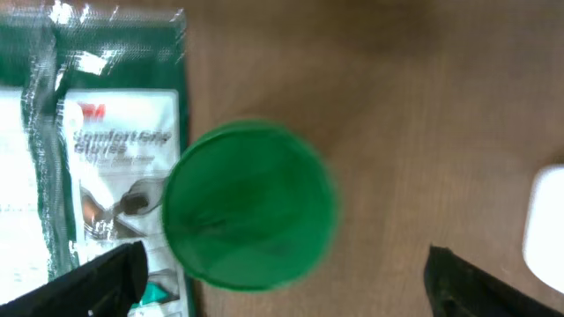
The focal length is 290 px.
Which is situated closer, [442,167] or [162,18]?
[162,18]

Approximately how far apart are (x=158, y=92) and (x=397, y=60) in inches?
5.87

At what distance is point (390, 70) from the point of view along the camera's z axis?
0.183m

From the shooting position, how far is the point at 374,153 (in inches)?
7.62

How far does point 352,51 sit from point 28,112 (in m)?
0.190

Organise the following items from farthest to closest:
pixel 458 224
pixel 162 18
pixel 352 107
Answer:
pixel 458 224
pixel 352 107
pixel 162 18

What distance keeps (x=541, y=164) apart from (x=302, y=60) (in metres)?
0.194

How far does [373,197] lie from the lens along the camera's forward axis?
20.0 cm

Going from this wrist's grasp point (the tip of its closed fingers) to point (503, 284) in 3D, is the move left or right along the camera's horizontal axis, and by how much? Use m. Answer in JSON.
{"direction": "right", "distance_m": 0.054}

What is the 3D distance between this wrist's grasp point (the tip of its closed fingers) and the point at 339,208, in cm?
11.2

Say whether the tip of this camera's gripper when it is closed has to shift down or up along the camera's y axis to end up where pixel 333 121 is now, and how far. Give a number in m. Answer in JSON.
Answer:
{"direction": "up", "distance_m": 0.059}

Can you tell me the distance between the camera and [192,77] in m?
0.171

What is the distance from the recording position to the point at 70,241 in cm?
16.7

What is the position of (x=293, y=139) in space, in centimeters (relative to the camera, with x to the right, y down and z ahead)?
(0.9, -1.2, 18.5)

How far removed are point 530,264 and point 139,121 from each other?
0.298 meters

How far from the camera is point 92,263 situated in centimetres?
7.6

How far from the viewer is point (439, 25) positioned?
18.1 cm

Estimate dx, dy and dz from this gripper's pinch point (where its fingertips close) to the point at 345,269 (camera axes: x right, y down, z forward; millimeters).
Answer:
(48, 47, 114)

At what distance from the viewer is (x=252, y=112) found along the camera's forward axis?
0.179 meters

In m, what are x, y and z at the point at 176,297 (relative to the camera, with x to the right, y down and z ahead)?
(-0.066, 0.089, 0.182)

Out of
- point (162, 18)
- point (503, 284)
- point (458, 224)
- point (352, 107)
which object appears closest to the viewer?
point (503, 284)

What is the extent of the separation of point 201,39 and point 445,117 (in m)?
0.167

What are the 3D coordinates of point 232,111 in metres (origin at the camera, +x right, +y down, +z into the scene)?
(-0.029, -0.029, 0.177)

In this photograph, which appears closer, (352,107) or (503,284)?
(503,284)

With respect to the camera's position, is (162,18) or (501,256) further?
(501,256)

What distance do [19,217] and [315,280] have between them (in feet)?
0.624

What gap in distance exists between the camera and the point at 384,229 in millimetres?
206
